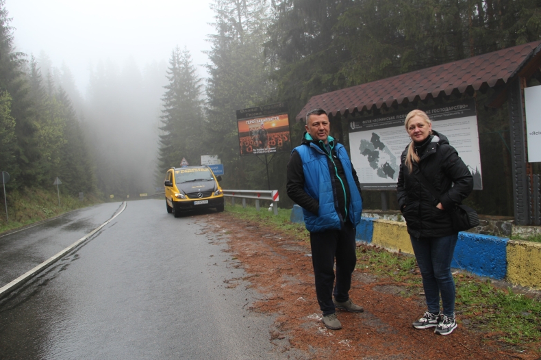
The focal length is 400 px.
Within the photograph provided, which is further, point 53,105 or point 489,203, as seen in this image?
point 53,105

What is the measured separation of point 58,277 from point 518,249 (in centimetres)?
718

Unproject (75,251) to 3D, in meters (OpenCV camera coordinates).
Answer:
(-4.78, 1.76, 9.77)

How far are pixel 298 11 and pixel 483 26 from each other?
720cm

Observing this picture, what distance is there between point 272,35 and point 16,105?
2344 centimetres

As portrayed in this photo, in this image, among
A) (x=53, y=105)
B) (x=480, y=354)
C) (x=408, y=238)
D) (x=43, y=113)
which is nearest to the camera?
(x=480, y=354)

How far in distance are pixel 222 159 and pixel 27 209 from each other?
1433 cm

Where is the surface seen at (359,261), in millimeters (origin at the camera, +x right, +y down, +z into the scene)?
(1481, 1355, 6656)

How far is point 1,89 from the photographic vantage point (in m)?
27.6

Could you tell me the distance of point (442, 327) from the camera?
11.9 feet

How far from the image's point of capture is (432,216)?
3563mm

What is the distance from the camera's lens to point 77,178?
5370cm

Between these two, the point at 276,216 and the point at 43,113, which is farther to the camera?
the point at 43,113

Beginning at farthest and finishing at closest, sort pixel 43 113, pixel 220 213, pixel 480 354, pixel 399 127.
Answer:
pixel 43 113 → pixel 220 213 → pixel 399 127 → pixel 480 354

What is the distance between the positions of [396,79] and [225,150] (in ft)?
77.4

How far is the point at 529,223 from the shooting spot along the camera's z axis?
6735 mm

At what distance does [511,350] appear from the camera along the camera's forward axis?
325 centimetres

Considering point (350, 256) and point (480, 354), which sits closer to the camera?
point (480, 354)

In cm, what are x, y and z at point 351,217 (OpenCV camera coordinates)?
(81, 37, 399)

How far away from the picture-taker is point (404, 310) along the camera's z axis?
170 inches

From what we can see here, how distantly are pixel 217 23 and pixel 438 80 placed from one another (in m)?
36.3

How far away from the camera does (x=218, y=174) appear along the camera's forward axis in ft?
100

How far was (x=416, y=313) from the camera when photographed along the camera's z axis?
165 inches
